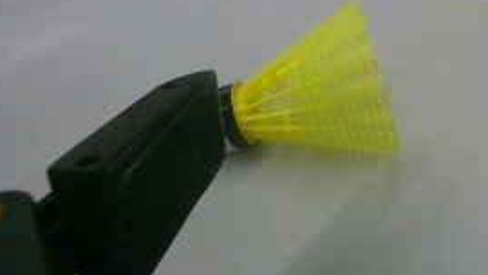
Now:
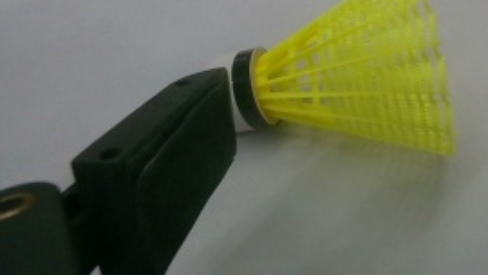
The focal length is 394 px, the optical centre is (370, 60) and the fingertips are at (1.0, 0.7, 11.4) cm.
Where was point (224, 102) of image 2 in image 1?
[211, 106]
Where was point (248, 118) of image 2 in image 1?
[232, 140]
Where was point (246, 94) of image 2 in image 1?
[229, 119]
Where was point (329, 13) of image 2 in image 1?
[293, 48]
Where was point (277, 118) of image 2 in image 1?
[256, 138]
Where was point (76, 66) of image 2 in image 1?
[72, 114]
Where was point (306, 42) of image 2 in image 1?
[276, 72]
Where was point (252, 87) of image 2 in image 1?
[234, 112]
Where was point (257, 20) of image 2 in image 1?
[232, 65]
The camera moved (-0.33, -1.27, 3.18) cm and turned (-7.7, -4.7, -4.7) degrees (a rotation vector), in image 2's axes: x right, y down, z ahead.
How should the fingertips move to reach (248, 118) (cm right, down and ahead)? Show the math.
Match in image 1: (232, 140)
Lens distortion: small
Corrected for the turn = (232, 140) rotated by (7.7, 4.7, 4.7) degrees = (266, 75)
Shift in y = 75 - 118 = -43 px
Pixels from centre = 75 - 60 = 15 px
Depth = (focal length × move down - pixels from centre × move ahead) / shift = (394 × (-1.27) - 15 × 3.18) / (-43) = (-500.38 - 47.7) / (-43) = -548.08 / (-43) = 12.7 cm
Right of the camera = (x - centre x) × depth / focal length = (248 - 370) × 12.7 / 394 = -3.9 cm
Down from the camera = (y - centre y) × depth / focal length = (118 - 60) × 12.7 / 394 = 1.9 cm
From the fingertips = (right, down, depth) - fingertips = (-3.9, 1.9, 12.7) - (1.0, 0.7, 11.4) = (-4.9, 1.2, 1.3) cm
Between the fingers? maybe
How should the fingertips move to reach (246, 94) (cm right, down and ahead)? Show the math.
Match in image 1: (229, 119)
Lens distortion: small
Corrected for the turn = (229, 119) rotated by (7.7, 4.7, 4.7) degrees = (264, 55)
Shift in y = 55 - 94 = -39 px
Pixels from centre = 55 - 60 = -5 px
Depth = (focal length × move down - pixels from centre × move ahead) / shift = (394 × (-1.27) - (-5) × 3.18) / (-39) = (-500.38 - (-15.9)) / (-39) = -484.48 / (-39) = 12.4 cm
Right of the camera = (x - centre x) × depth / focal length = (246 - 370) × 12.4 / 394 = -3.9 cm
Down from the camera = (y - centre y) × depth / focal length = (94 - 60) × 12.4 / 394 = 1.1 cm
From the fingertips = (right, down, depth) - fingertips = (-3.9, 1.1, 12.4) - (1.0, 0.7, 11.4) = (-4.9, 0.4, 1.0) cm
Between the fingers? maybe
